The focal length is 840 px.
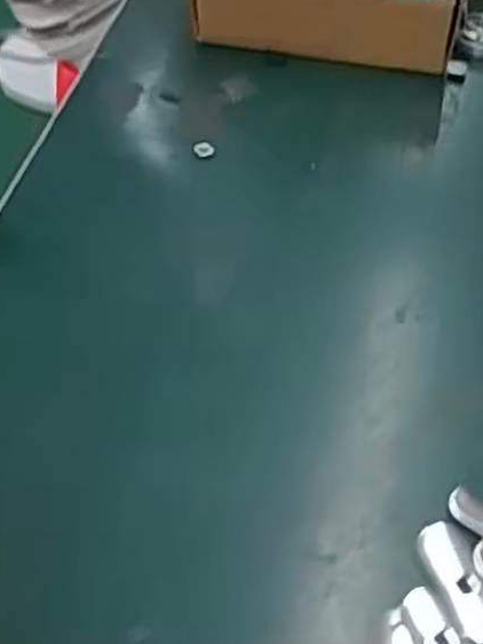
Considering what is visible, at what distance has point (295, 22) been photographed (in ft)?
1.688

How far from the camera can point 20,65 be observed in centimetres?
163.3

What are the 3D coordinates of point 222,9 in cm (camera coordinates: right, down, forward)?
(-1.0, -18.8, 52.0)

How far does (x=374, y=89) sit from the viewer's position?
52.3 centimetres

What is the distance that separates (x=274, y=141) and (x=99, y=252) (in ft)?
0.403

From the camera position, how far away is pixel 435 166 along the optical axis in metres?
0.485

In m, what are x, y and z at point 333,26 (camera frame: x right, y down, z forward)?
(0.057, -0.178, 0.513)

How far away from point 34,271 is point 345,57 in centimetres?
23.8

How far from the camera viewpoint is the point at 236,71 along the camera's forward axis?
1.742ft

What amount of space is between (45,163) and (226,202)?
10.3cm

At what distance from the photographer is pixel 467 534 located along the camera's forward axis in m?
0.337

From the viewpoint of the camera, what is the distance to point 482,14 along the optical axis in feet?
1.803

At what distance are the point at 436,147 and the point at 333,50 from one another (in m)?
0.092

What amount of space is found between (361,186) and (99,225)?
14.6 cm

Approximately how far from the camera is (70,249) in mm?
457

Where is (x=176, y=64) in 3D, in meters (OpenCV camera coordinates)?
(-0.039, -0.158, 0.533)

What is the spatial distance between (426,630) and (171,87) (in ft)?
1.160

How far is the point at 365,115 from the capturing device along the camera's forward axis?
1.675 ft
